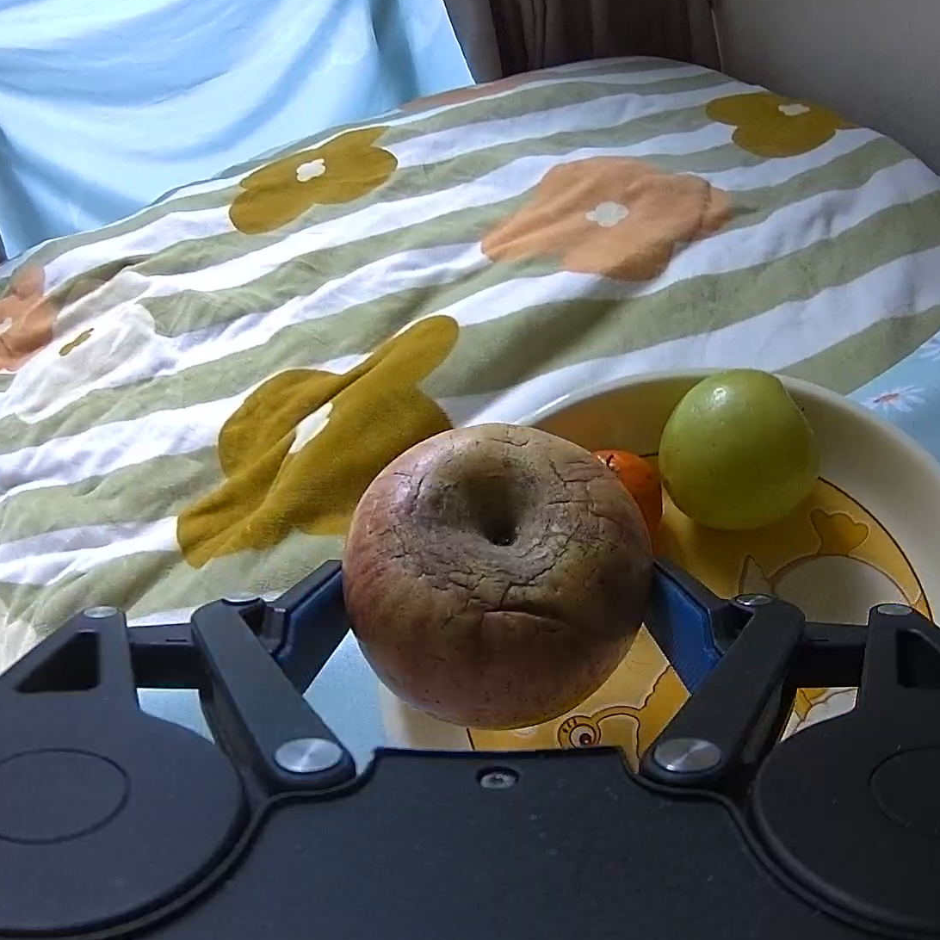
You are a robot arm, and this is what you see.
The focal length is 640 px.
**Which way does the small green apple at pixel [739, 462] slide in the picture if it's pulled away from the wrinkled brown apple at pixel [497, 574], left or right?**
right

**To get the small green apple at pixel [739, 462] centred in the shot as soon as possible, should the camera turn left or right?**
right

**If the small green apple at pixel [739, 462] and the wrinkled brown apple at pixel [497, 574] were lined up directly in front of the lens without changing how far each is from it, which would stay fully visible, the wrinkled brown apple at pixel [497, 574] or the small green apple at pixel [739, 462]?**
the wrinkled brown apple

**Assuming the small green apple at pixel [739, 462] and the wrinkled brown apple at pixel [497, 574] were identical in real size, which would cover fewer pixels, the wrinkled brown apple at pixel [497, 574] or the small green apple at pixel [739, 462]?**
the small green apple

